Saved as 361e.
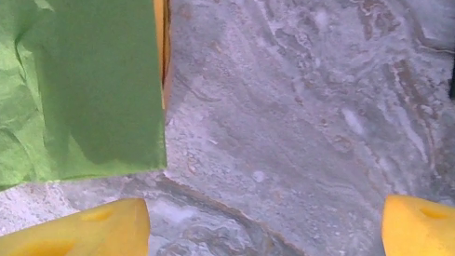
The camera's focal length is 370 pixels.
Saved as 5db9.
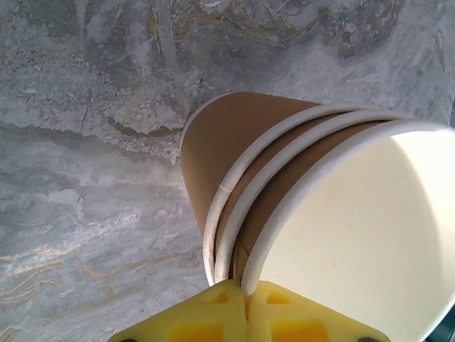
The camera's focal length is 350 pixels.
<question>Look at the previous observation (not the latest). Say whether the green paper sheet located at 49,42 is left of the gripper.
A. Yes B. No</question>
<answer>A</answer>
